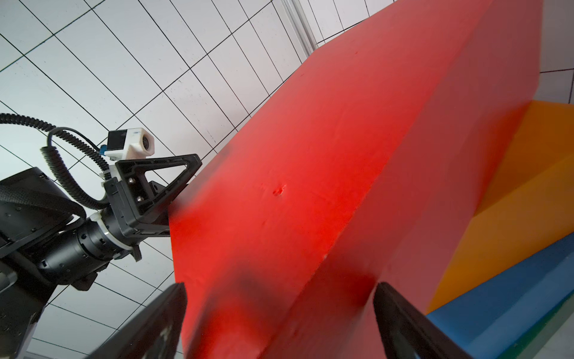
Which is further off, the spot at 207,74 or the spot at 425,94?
The spot at 207,74 is further.
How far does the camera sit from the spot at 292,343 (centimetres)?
Around 7.2 centimetres.
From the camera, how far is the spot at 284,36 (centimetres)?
58.9 centimetres or so.
